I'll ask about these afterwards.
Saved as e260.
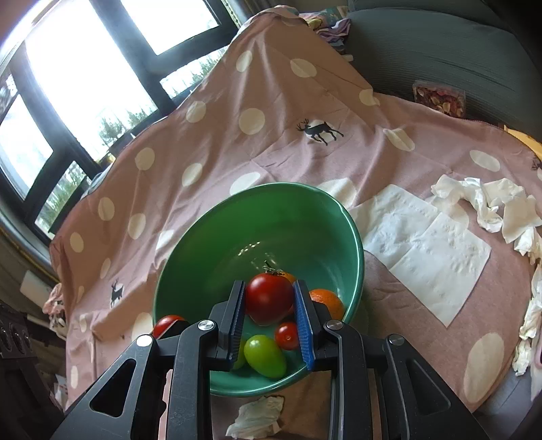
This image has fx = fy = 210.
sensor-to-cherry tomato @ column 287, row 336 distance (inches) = 6.5
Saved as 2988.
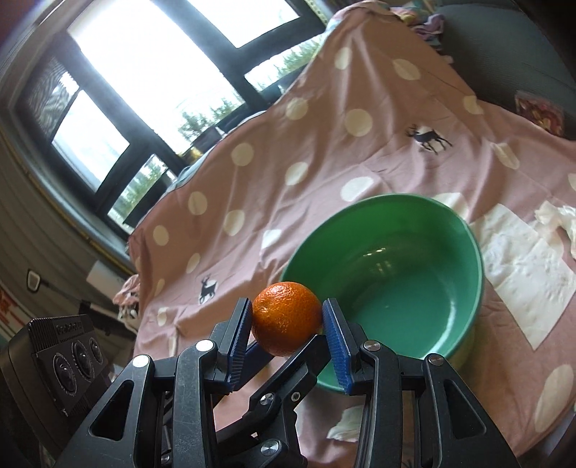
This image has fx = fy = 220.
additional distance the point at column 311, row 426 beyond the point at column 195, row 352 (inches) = 3.5
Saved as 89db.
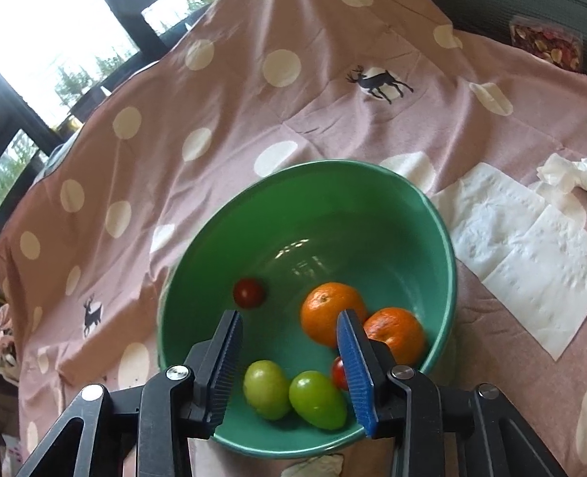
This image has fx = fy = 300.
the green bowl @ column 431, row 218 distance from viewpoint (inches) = 6.1
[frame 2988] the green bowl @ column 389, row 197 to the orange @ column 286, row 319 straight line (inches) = 7.4
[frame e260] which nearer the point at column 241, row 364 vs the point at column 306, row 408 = point at column 306, row 408
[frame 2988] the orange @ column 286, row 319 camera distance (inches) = 4.4
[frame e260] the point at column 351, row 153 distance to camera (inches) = 13.5
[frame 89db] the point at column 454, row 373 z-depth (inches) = 6.2
